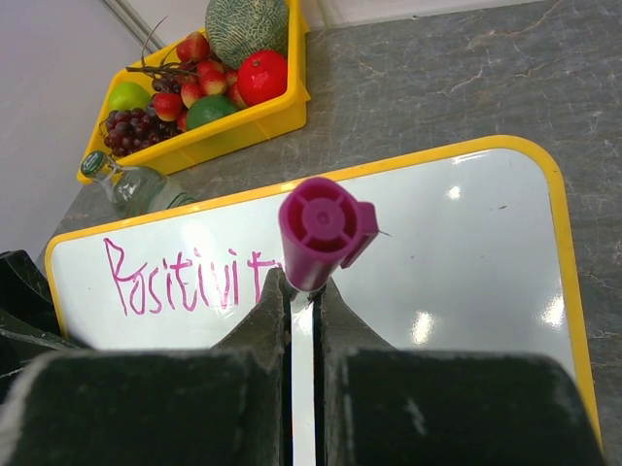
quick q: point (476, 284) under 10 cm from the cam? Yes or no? No.
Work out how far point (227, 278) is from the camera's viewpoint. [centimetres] 23.1 cm.
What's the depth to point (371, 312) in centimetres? 19.5 cm.
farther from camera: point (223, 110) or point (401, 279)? Point (223, 110).
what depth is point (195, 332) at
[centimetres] 24.6 cm.
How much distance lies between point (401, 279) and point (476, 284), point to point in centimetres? 3.4 cm.
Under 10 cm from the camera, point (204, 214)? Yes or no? No.
